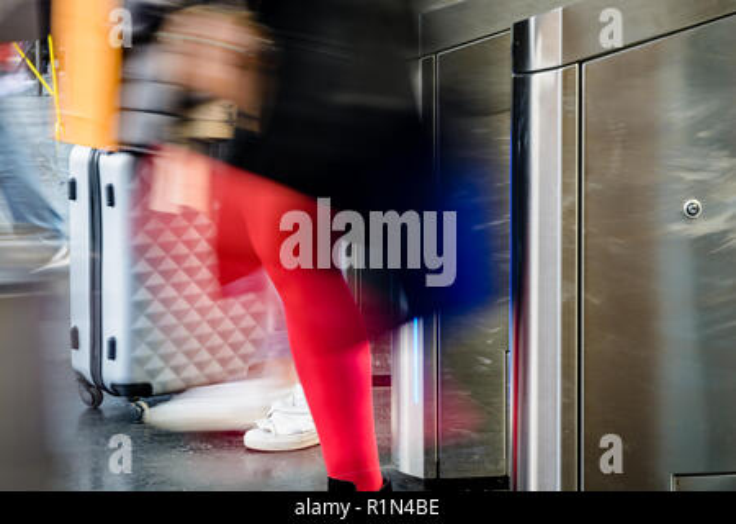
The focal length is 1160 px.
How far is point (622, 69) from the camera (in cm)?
248.2
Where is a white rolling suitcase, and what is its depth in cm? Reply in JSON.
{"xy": [151, 290], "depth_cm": 274.2}
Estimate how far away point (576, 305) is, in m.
2.554
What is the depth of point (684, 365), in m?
2.561
